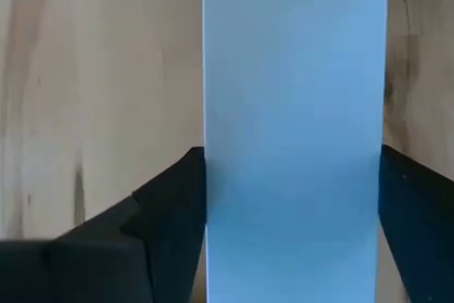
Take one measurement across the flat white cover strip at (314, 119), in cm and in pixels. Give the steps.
Actual size: about 4.7 cm
Endpoints: (203, 119), (382, 119)
Size in pixels = 382 - 203 = 179 px
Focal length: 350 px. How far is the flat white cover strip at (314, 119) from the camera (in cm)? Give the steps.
Distance from the camera = focal length * actual size / size in pixels = 350 * 4.7 / 179 = 9.2 cm
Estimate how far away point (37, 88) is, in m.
0.163
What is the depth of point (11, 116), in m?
0.166
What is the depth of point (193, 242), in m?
0.083
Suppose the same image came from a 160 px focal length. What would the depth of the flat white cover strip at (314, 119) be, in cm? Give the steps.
Distance from the camera = focal length * actual size / size in pixels = 160 * 4.7 / 179 = 4.2 cm
